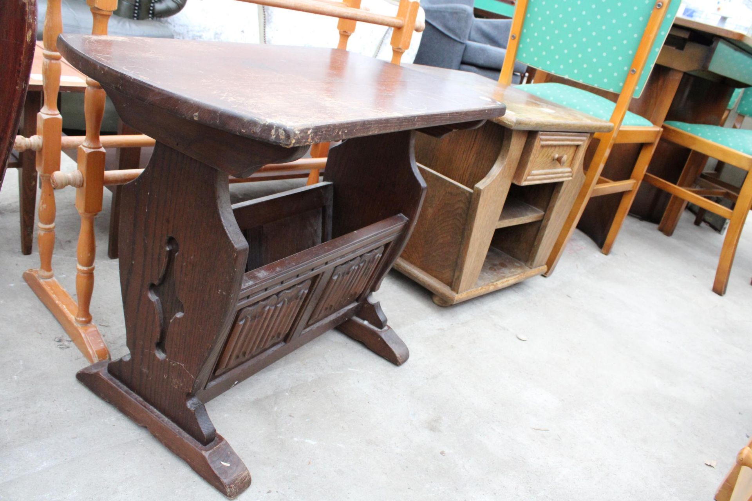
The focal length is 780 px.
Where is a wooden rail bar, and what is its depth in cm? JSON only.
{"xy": [134, 173], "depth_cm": 135.2}
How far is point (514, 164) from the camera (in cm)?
168.7
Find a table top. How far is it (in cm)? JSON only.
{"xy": [274, 89], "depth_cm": 107.2}
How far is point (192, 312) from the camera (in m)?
1.144
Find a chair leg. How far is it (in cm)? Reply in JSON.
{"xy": [28, 172], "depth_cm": 153.7}
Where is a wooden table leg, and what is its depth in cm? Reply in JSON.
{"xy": [367, 203], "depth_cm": 153.9}
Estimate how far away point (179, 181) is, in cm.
109.4
